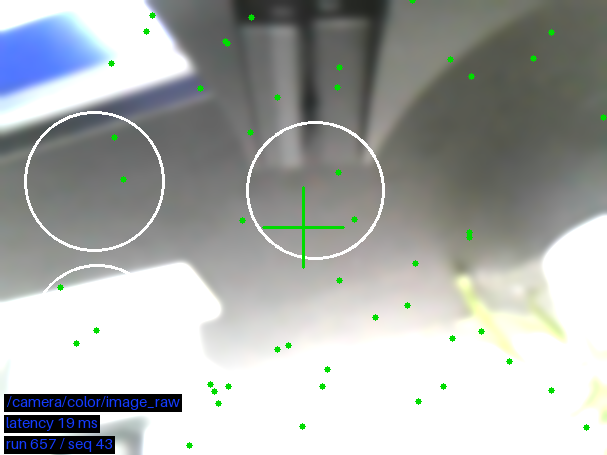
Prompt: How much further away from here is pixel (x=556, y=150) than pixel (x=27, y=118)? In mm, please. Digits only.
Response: 93

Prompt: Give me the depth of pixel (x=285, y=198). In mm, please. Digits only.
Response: 387

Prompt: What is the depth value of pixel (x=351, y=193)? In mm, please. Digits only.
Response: 397

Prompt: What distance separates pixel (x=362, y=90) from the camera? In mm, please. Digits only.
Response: 90

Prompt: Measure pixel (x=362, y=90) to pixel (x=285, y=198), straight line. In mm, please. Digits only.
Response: 299

